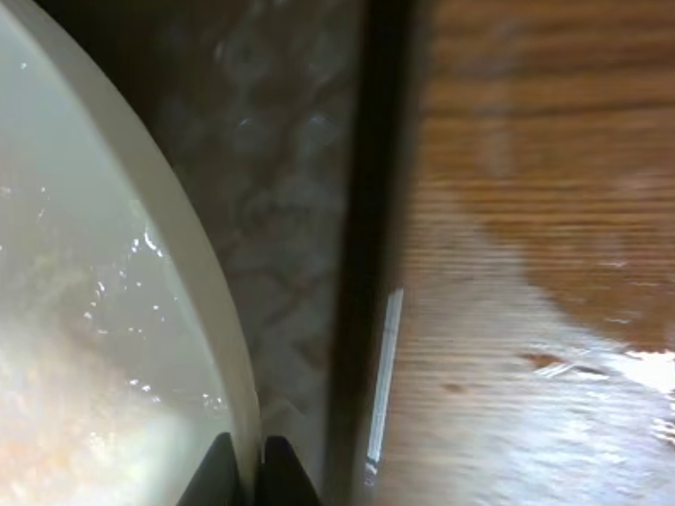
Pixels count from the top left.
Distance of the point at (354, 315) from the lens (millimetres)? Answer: 164 mm
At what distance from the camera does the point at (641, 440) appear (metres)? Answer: 0.178 m
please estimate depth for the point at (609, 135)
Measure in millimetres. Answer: 155 mm
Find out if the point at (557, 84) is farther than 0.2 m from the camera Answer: No
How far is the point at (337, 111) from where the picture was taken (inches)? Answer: 5.8 in
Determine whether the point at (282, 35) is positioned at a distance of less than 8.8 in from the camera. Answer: Yes
